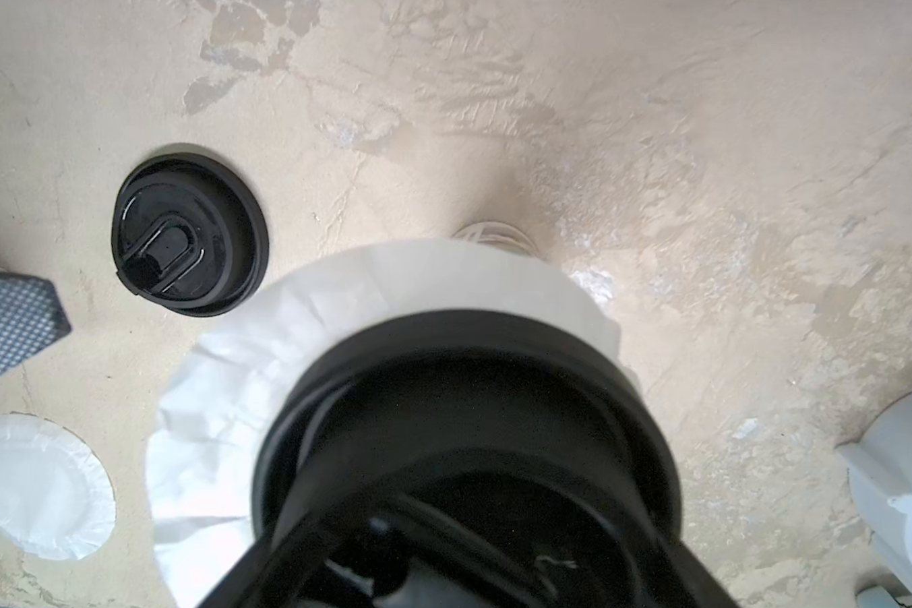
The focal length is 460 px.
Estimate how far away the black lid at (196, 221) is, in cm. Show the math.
True size ~ 8.3 cm
Opposite edges: (159, 304), (222, 164)
Size in the image = sqrt((222 - 159)**2 + (304 - 164)**2) = 154 px
Distance = focal length * true size / size in the image = 460 * 8.3 / 154 = 24.8 cm
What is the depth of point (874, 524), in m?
0.263
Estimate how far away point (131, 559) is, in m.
0.344
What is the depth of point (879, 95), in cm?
22.3
